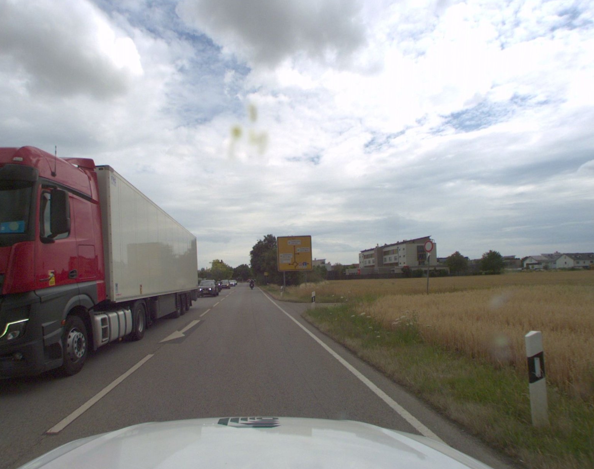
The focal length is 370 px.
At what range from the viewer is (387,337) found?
876 centimetres

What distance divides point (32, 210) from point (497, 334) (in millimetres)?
8916

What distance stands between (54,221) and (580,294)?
15.0 m

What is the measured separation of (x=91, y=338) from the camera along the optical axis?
6.33m

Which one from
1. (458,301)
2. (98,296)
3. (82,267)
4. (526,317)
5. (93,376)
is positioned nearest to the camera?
(93,376)

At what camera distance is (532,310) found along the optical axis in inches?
329

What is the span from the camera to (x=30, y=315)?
4.93m

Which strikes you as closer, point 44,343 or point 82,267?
point 44,343

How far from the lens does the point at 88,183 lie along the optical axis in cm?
680

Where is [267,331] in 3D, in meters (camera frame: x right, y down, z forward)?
(-0.90, 2.78, 10.53)

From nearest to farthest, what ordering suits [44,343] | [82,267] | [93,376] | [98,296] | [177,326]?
[44,343] < [93,376] < [82,267] < [98,296] < [177,326]

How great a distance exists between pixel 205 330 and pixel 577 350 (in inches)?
332

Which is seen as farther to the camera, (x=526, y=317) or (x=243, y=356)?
(x=526, y=317)

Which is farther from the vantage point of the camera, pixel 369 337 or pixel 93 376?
pixel 369 337

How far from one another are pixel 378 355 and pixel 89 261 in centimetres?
557

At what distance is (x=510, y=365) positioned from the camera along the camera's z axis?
6252 millimetres

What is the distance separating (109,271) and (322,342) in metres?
5.02

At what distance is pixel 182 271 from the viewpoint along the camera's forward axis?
15543 millimetres

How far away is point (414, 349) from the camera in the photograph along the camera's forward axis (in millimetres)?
7109

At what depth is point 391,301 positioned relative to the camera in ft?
45.0

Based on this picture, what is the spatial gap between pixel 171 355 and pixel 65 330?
218 cm

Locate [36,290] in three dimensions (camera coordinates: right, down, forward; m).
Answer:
(-3.91, 0.81, 4.98)

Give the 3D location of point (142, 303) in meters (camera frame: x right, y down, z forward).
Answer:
(-4.27, 1.85, 9.54)
